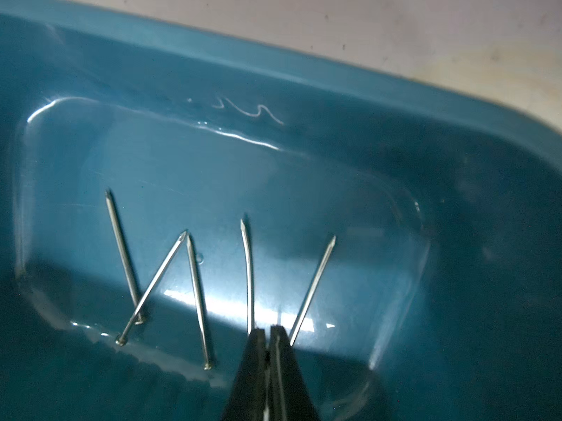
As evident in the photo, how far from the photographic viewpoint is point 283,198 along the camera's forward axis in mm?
118

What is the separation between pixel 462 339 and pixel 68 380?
0.616 feet

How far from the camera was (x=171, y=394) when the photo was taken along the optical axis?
5.13 inches

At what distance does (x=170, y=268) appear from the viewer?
131 millimetres

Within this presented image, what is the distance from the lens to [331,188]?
115mm

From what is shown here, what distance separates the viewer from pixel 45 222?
13.0cm

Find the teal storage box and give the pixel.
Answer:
(405, 94)

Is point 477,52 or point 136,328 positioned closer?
point 477,52

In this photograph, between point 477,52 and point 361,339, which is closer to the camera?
point 477,52

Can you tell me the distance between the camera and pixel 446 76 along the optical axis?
0.349ft

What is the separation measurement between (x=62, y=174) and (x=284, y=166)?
12.5cm

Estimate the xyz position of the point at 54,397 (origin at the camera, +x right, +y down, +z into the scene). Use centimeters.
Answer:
(-11.5, 8.8, 11.3)

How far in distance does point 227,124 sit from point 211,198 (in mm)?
36

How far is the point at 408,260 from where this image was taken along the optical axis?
11.8 centimetres

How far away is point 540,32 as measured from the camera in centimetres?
10.1

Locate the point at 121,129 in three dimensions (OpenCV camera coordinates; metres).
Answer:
(-0.083, -0.040, 0.117)

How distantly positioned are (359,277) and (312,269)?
23 mm
